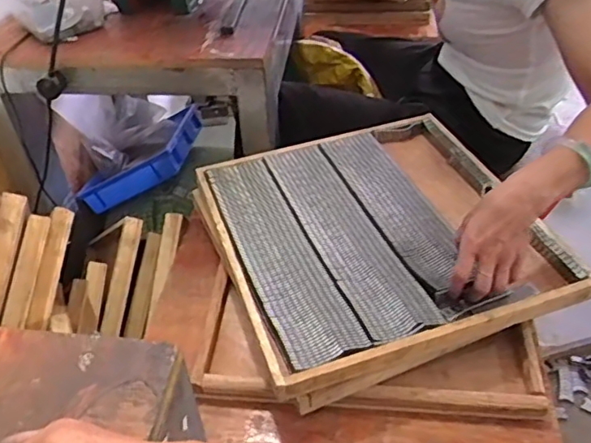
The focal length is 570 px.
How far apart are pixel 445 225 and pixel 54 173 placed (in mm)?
733

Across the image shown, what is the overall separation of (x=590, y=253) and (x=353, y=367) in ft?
3.83

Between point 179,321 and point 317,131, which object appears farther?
point 317,131

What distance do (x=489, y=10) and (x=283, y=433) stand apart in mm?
634

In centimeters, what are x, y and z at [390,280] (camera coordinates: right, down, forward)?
(11.3, 7.0, 68.6)

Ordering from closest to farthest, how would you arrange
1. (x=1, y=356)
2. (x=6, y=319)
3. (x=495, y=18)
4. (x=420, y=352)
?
1. (x=1, y=356)
2. (x=420, y=352)
3. (x=6, y=319)
4. (x=495, y=18)

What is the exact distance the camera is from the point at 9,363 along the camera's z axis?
450mm

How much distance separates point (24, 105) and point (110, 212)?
41.0 centimetres

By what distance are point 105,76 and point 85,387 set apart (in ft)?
1.95

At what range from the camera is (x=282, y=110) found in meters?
0.98

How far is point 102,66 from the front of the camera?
0.87 m

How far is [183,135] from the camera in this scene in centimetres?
137.9

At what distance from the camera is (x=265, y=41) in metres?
0.89

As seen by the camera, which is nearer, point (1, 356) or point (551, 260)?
point (1, 356)

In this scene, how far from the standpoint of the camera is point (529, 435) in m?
0.63

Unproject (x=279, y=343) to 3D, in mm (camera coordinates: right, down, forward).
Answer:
(-17, 133, 622)

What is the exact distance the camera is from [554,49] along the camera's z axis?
2.681 ft

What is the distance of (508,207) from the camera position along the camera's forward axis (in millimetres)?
637

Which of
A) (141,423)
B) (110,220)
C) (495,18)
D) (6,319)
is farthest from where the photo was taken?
(110,220)

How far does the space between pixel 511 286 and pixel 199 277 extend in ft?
1.37

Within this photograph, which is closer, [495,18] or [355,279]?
[355,279]

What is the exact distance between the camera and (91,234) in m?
1.28

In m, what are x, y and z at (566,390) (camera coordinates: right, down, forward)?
(0.481, 0.301, 1.032)
